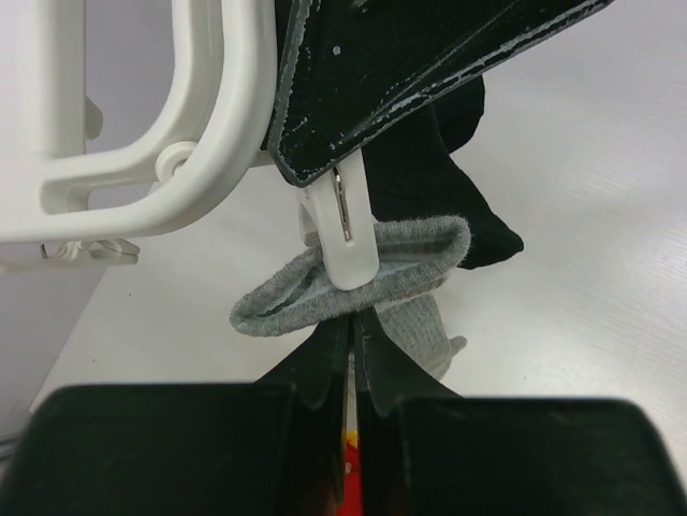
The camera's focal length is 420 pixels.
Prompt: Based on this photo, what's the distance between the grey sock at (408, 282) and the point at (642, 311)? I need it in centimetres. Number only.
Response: 33.8

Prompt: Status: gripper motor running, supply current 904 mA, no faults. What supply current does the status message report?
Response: 904 mA

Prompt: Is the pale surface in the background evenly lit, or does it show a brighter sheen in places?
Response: The pale surface shows a soft, brighter sheen in places, especially on the right.

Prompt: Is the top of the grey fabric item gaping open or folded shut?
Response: Gaping open

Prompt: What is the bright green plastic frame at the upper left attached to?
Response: The plastic frame at the upper left is white, not green.

